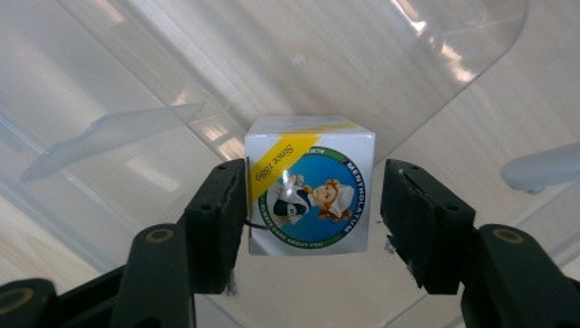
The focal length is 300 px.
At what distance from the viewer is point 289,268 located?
0.616ft

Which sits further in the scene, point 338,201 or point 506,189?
point 506,189

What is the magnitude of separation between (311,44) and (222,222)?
0.116 meters

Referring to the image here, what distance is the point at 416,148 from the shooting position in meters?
0.169

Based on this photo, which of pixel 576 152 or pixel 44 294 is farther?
pixel 576 152

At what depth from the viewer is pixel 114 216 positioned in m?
0.178

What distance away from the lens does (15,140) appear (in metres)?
0.165

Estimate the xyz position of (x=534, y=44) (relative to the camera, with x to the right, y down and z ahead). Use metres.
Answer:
(0.128, -0.063, 0.155)

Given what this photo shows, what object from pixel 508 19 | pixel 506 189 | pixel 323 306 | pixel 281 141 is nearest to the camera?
pixel 281 141

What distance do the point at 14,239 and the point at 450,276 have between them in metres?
0.235

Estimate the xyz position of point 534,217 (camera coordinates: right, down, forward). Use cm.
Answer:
(14.9, 3.3, 18.0)

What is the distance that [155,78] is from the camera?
15.8 centimetres

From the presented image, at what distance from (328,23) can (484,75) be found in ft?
0.291

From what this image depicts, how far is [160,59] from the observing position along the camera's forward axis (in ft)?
0.509

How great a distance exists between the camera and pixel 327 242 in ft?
0.299

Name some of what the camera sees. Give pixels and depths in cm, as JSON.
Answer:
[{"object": "small white box", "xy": [309, 187], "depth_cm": 8.7}]

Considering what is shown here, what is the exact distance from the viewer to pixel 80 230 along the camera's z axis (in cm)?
18.0

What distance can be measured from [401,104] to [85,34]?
0.170m
